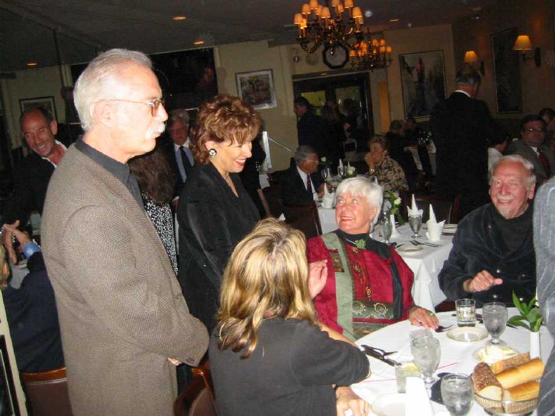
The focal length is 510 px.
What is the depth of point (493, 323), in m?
1.760
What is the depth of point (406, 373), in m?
1.582
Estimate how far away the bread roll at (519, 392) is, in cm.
134.2
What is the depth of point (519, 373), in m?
1.381
